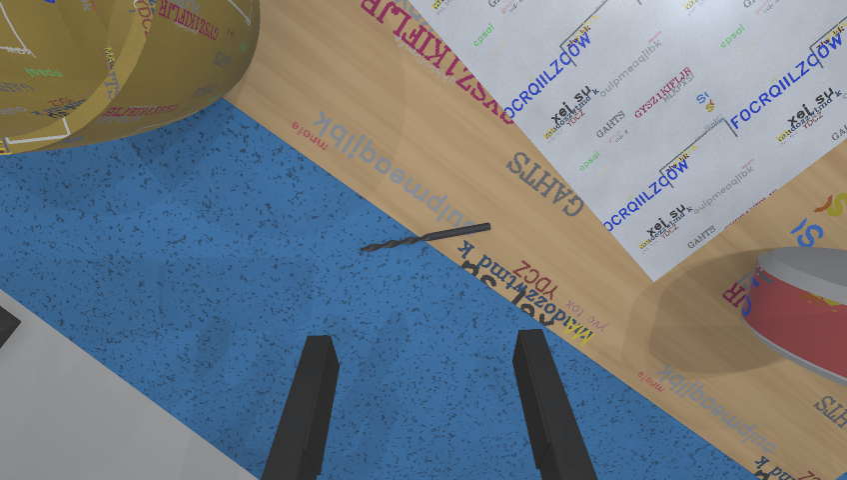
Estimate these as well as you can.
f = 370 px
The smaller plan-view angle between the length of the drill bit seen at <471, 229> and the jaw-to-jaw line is 9°.
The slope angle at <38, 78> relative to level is 77°.
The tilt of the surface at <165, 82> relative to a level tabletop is 86°.
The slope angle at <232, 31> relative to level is 80°.
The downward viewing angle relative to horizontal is 73°.
